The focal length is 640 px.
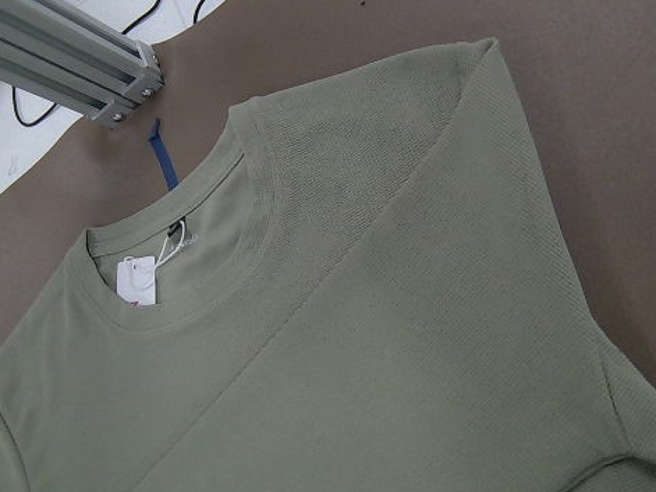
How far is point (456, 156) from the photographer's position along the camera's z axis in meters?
0.381

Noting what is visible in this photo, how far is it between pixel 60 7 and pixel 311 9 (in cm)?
16.5

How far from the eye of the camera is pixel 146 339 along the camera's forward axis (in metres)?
0.474

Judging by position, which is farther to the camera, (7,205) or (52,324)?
(7,205)

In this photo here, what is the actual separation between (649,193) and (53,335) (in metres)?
0.444

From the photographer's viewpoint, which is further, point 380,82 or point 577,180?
point 380,82

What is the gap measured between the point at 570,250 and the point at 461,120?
9.7 cm

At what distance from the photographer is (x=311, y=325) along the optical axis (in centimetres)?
41.0

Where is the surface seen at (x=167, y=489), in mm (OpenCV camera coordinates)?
(-112, 171, 444)

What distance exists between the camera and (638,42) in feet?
1.138

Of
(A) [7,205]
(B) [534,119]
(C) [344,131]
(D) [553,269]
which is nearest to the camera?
(D) [553,269]

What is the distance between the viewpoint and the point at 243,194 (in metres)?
0.452

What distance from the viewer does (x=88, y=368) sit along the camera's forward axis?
1.633ft

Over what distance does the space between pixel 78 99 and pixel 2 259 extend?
18.6 cm

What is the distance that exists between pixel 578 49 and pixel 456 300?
15.3cm

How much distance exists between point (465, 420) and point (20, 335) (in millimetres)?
388

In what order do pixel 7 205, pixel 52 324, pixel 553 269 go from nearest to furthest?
pixel 553 269 → pixel 52 324 → pixel 7 205

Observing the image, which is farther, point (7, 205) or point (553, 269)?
point (7, 205)

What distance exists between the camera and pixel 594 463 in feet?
1.048

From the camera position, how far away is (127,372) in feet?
1.571

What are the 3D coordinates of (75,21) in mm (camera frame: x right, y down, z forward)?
(-169, -150, 431)

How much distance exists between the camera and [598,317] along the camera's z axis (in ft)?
1.107

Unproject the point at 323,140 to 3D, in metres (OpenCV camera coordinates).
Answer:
(-0.003, -0.070, 0.428)
